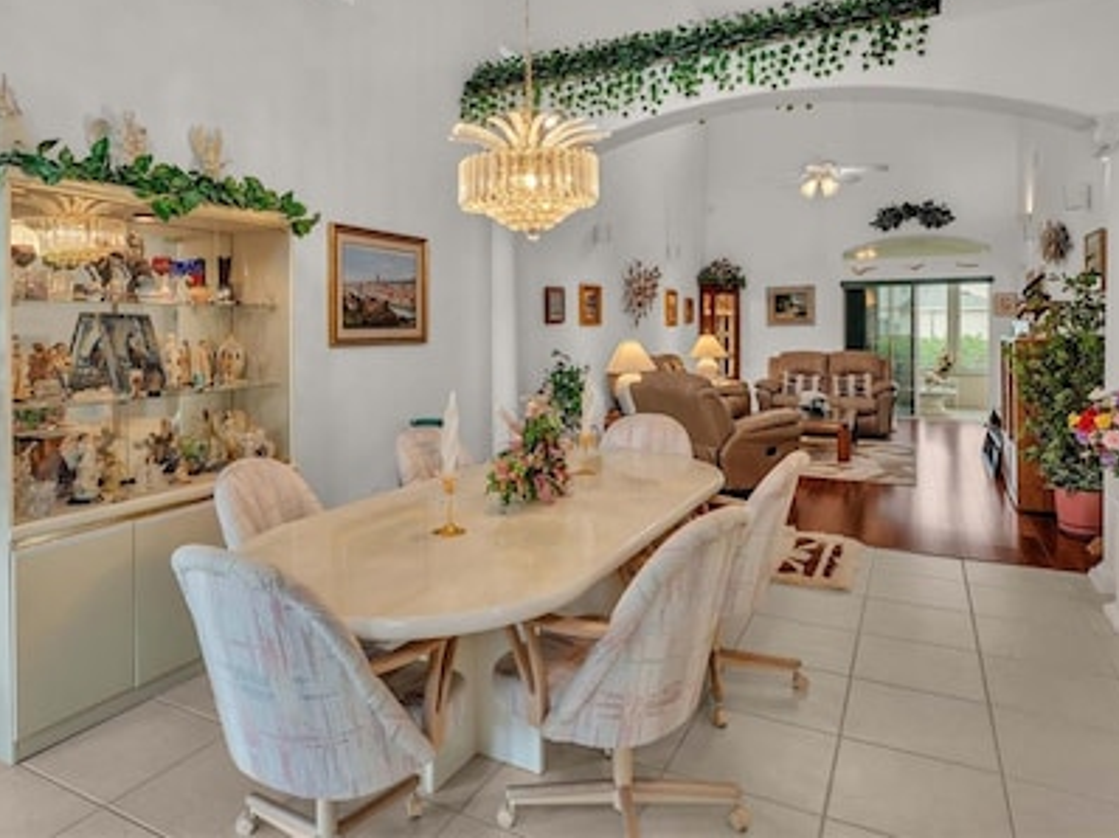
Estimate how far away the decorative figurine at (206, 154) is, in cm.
330.9
